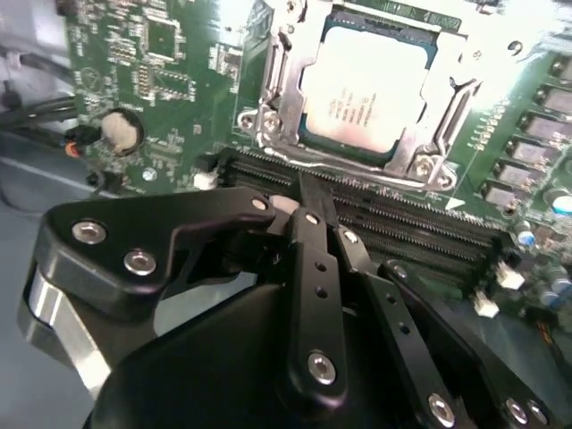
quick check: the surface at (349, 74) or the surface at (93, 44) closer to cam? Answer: The surface at (349, 74)
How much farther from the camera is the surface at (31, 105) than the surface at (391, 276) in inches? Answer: 3.8 in
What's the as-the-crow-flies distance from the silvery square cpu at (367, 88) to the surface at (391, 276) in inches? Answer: 2.9 in
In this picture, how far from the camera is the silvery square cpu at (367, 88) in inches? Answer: 5.5 in
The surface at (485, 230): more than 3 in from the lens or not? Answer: Yes
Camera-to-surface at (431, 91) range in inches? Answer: 5.4 in
